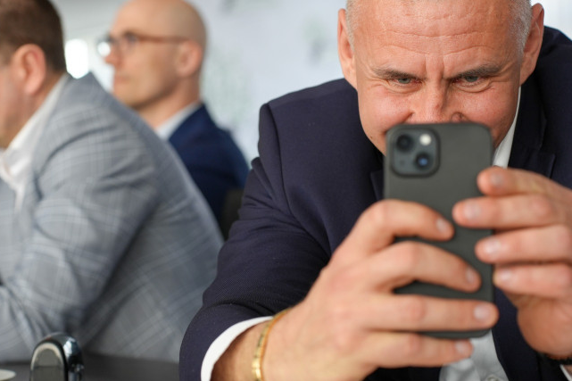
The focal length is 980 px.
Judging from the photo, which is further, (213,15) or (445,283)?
(213,15)

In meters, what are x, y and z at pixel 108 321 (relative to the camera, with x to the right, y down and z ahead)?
(-0.37, 0.28, 2.06)

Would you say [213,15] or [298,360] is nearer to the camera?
[298,360]

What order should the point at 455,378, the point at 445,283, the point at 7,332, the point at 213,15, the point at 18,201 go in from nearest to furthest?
the point at 445,283
the point at 455,378
the point at 7,332
the point at 18,201
the point at 213,15

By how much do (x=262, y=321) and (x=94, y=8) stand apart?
537cm

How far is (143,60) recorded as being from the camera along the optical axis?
394 centimetres

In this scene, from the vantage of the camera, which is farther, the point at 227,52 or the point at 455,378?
the point at 227,52

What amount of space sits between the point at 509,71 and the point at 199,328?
1.62 feet

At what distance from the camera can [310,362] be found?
87 centimetres

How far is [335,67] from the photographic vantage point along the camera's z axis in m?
9.12

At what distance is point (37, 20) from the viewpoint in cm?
234

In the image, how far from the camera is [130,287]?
6.77ft

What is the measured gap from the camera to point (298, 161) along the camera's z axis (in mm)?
1386

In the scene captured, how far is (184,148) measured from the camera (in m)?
3.47

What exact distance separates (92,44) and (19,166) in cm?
393

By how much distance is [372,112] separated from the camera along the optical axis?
1.24 m

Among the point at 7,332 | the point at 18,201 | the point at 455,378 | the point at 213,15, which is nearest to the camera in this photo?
the point at 455,378

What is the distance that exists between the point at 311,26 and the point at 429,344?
8335 millimetres

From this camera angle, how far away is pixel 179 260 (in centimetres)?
213

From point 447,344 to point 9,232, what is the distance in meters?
1.60

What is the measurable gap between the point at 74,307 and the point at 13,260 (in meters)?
0.40

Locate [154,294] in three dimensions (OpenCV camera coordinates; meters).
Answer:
(-0.28, 0.22, 2.07)

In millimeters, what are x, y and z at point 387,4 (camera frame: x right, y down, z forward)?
(123, -225, 1199)
